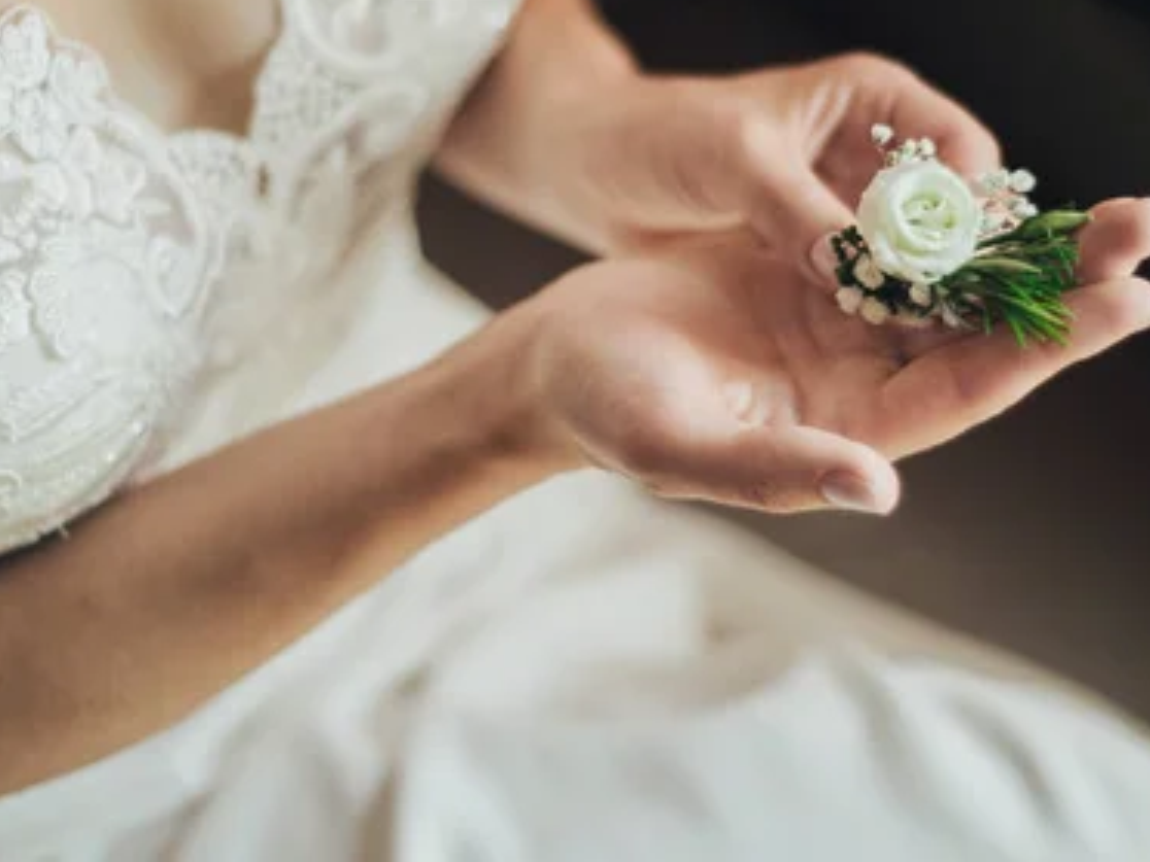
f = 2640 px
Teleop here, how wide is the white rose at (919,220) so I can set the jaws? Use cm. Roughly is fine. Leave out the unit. 3
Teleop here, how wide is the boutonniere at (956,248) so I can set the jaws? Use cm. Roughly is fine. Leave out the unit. 4
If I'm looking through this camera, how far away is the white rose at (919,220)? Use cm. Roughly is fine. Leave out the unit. 69
